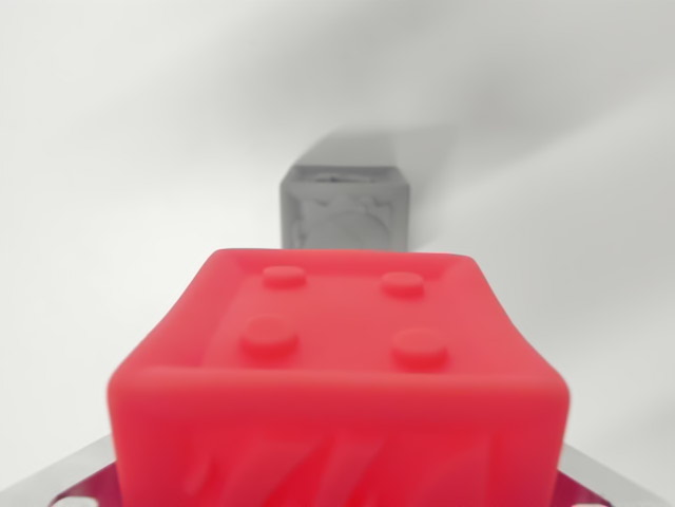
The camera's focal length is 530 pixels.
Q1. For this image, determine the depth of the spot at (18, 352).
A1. 30.3 cm

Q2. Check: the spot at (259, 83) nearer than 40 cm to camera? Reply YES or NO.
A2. YES

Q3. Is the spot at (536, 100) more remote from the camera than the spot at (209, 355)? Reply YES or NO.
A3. YES

